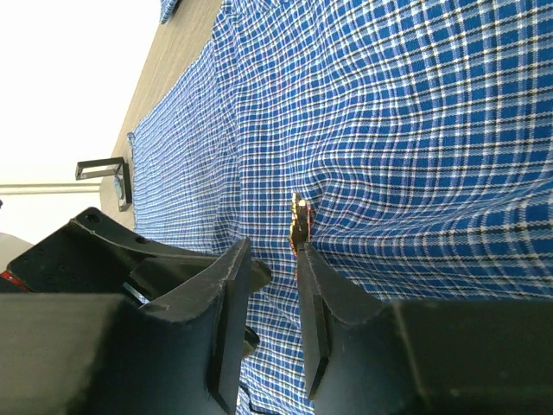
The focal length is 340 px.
**Question:** I'd like to know which is nearer the camera: pixel (460, 139) or pixel (254, 242).
**Answer:** Pixel (460, 139)

**Question:** Depth order question: does pixel (96, 196) come after pixel (110, 270) going away from the camera? Answer yes or no.
**Answer:** Yes

**Question:** Give the depth of pixel (286, 156) relative to the camera.
**Answer:** Roughly 197 millimetres

